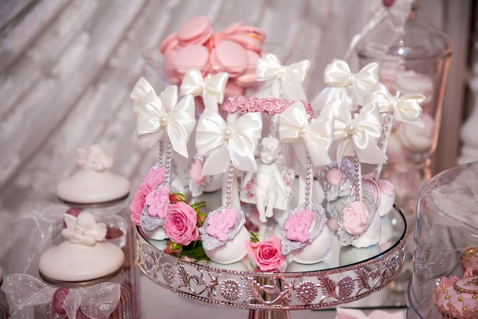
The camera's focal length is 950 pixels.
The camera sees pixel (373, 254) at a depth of 92.0 cm.
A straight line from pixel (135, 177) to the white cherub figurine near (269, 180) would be 50.5 cm long.
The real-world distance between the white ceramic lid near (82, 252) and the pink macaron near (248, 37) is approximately 34.6 cm.
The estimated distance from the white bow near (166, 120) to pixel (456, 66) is 65.3 cm.
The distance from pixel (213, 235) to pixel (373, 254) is 15.6 cm.
